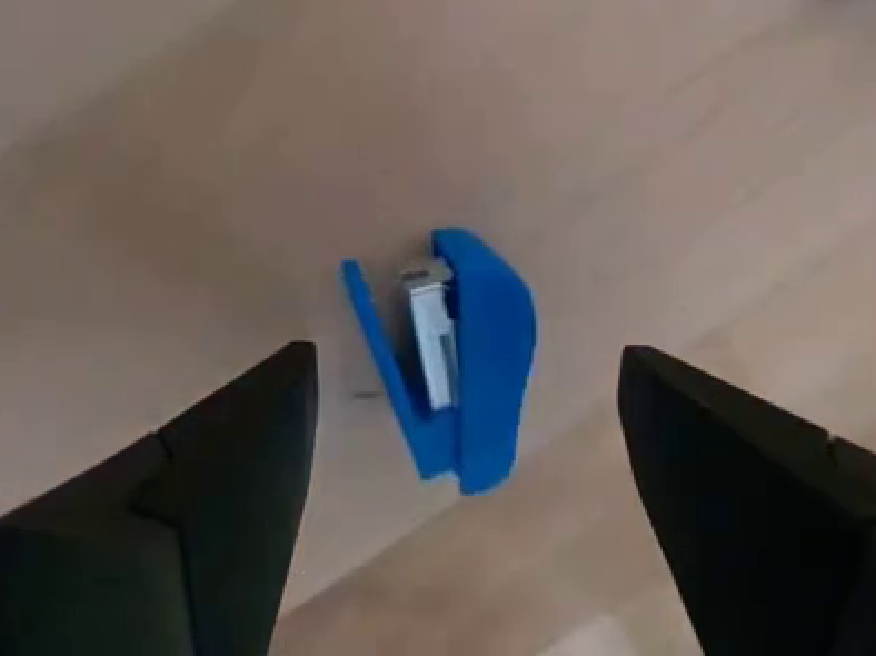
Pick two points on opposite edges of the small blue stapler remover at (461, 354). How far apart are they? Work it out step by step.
Physical size ≈ 3.6 cm
Edge pixels: (427, 261), (506, 473)
Size in pixels = √((506 − 427)² + (473 − 261)²) = 226 px
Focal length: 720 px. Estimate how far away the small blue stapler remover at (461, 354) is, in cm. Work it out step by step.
Distance from the camera = focal length × physical size ÷ size in pixels = 720 × 3.6 ÷ 226 = 11.5 cm
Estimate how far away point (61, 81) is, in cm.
9.1
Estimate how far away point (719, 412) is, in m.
0.080
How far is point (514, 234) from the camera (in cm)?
11.5
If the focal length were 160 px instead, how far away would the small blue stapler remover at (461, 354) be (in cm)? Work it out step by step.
Distance from the camera = focal length × physical size ÷ size in pixels = 160 × 3.6 ÷ 226 = 2.5 cm
